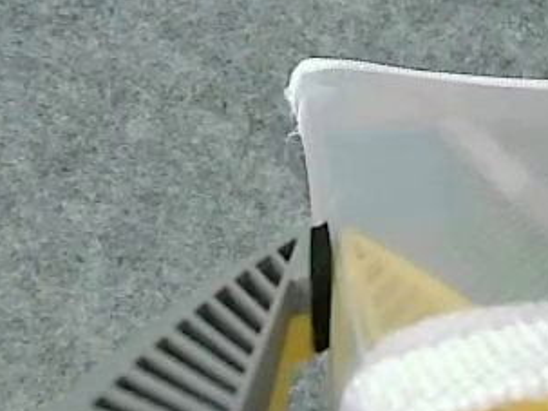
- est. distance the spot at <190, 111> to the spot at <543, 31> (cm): 13.2
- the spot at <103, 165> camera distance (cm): 29.6
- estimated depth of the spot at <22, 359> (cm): 28.6
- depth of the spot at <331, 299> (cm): 13.1
